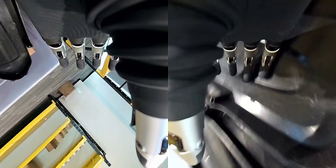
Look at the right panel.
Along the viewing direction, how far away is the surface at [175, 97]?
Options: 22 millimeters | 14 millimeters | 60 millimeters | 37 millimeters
60 millimeters
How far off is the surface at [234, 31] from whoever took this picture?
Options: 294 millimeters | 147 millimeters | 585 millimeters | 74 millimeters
74 millimeters
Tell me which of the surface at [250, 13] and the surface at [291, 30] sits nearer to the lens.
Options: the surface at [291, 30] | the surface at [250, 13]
the surface at [250, 13]
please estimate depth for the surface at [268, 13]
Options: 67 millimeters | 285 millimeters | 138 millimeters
67 millimeters
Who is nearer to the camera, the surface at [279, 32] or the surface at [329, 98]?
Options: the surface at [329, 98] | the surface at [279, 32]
the surface at [279, 32]
